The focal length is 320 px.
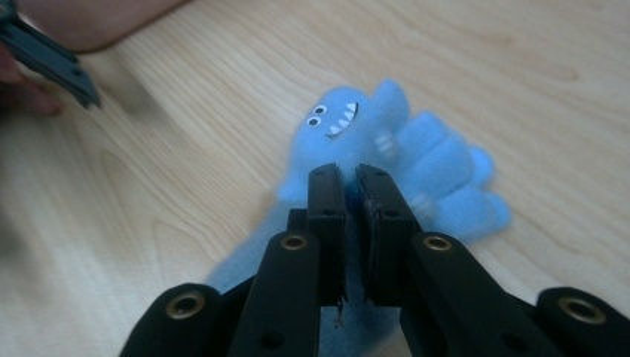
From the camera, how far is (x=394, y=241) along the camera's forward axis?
0.250 feet

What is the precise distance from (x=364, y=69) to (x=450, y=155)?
0.090 m

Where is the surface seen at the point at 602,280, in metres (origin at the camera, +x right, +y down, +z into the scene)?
(0.121, 0.043, 0.135)

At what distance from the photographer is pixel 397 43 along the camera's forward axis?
0.670 ft

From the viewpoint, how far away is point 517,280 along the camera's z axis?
137mm

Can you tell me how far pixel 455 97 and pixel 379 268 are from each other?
0.140 m

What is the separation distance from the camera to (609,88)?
178 millimetres

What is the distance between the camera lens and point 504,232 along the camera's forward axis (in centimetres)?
14.7

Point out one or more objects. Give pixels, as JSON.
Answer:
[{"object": "held glove", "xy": [335, 121]}]

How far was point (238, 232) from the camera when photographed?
15.5 cm

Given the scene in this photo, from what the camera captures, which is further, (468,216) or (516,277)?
(516,277)

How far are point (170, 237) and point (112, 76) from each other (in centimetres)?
12.4

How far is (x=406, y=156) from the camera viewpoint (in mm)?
138

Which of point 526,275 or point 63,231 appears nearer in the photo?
point 526,275

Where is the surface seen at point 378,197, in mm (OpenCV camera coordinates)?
(17, 5, 86)

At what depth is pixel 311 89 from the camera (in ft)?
0.629

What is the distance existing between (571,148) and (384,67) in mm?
108

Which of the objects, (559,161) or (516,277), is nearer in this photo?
(516,277)
